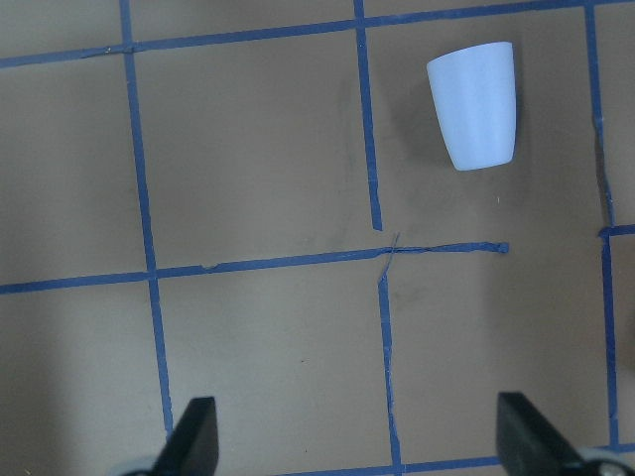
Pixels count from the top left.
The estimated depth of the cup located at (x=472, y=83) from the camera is 40.9 centimeters.
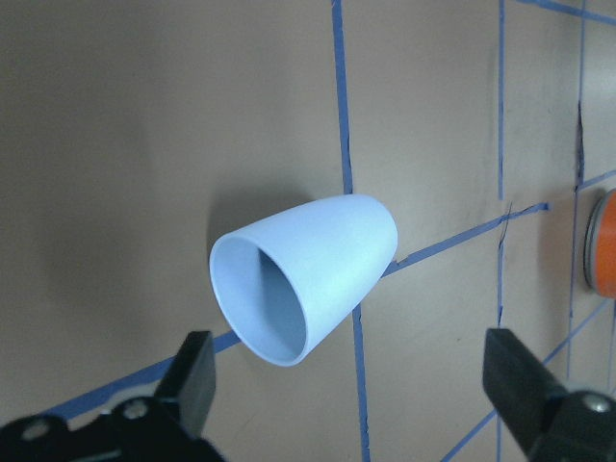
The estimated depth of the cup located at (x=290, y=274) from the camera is 22.0 centimeters.
